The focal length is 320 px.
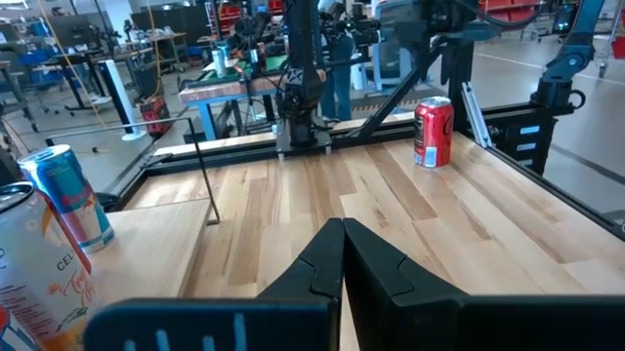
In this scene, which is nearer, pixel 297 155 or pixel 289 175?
pixel 289 175

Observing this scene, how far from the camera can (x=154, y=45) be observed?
4.306 meters

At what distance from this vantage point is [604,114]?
2.768 meters

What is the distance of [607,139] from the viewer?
235.7cm

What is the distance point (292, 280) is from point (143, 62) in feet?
16.845

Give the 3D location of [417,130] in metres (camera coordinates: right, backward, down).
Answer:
(0.189, -0.581, -0.089)

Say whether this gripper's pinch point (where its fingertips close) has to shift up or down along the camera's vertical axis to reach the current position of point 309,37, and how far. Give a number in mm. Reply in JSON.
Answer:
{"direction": "up", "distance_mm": 295}

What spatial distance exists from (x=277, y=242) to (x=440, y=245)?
0.734 feet

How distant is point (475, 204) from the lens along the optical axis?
1.585 feet

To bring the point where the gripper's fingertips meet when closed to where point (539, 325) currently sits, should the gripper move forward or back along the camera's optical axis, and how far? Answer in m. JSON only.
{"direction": "back", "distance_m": 0.074}

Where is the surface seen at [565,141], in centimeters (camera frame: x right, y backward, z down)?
(193.6, -241.0, -28.2)

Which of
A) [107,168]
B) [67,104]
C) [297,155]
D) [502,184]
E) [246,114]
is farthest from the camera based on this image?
[67,104]

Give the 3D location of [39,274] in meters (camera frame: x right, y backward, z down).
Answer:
(-0.197, -0.225, 0.069)

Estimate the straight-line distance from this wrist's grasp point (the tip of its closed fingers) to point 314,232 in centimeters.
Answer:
36.6

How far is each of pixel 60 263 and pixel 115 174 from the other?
3128mm

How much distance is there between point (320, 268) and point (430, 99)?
1.827ft

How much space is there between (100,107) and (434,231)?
207.25 inches

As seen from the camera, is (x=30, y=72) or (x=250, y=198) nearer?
(x=250, y=198)

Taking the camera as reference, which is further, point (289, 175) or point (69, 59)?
point (69, 59)

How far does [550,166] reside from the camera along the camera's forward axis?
2122 millimetres

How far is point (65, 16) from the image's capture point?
12.847ft

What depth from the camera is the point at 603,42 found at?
12.017 feet

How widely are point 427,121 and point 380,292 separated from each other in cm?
53.7

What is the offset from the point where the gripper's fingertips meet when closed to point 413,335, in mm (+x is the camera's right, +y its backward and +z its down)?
(6, 60, 6)

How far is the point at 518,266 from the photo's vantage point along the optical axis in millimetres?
366

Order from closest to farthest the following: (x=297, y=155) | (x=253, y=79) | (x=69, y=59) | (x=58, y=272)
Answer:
(x=58, y=272), (x=297, y=155), (x=253, y=79), (x=69, y=59)

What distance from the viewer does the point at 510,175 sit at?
54.3 cm
